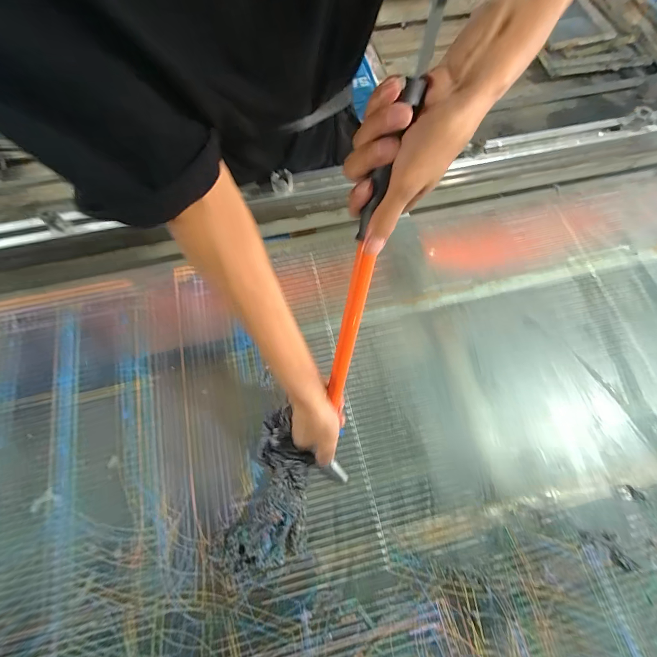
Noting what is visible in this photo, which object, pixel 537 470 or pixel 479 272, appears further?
pixel 479 272

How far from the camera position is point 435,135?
0.209 m

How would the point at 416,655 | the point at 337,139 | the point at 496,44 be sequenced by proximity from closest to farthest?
1. the point at 496,44
2. the point at 416,655
3. the point at 337,139

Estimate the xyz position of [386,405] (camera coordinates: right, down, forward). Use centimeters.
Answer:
(9.2, 12.1, 47.6)

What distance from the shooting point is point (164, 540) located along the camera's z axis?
16.11 inches

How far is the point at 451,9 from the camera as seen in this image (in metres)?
1.189

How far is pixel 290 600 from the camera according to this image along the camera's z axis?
39.4 cm

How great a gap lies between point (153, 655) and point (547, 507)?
55.3 centimetres

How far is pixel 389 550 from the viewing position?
0.414 meters

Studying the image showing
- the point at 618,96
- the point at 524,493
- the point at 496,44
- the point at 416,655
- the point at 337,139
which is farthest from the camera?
the point at 618,96

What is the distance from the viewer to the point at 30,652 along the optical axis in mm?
370

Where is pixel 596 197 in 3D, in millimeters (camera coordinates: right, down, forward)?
(526, -257, 594)

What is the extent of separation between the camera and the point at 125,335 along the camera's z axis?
0.503m

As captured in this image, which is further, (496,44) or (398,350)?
(398,350)

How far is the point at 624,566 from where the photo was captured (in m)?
0.417

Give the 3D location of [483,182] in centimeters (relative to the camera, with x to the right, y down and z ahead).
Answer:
(32.7, -30.8, 63.8)

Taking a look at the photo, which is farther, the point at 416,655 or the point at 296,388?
the point at 416,655

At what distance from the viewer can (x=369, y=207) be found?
25.9 cm

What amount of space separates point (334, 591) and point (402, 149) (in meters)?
0.508

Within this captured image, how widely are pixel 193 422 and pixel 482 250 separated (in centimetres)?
58.8

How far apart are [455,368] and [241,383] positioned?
1.140ft

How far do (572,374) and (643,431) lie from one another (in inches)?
5.10

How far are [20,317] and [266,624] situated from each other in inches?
23.93
